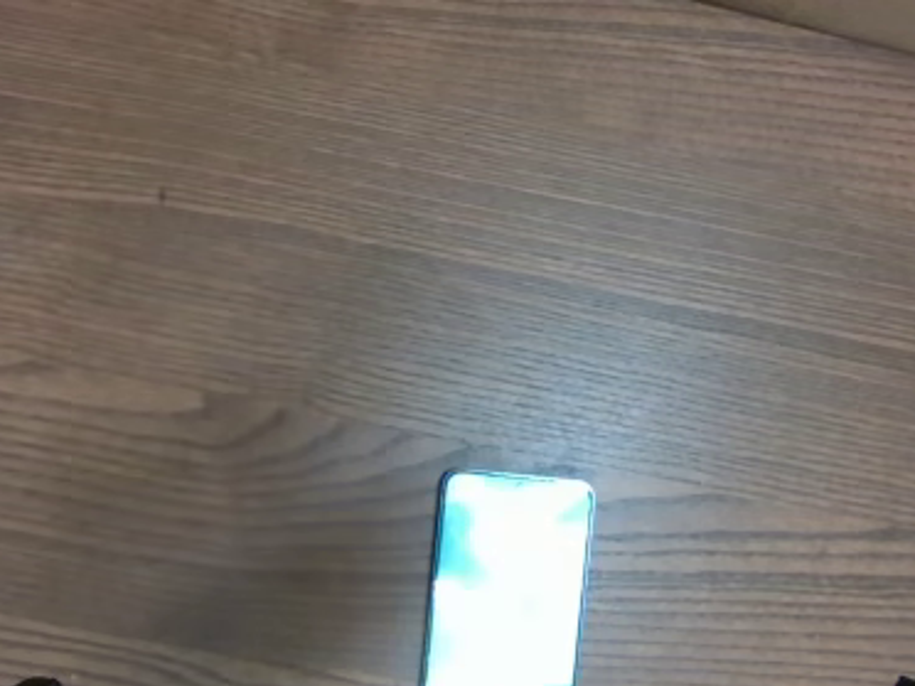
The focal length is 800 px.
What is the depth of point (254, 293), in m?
0.39
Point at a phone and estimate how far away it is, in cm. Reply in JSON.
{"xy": [510, 551], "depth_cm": 39.2}
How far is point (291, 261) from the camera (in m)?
0.40
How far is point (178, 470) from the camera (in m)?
0.39
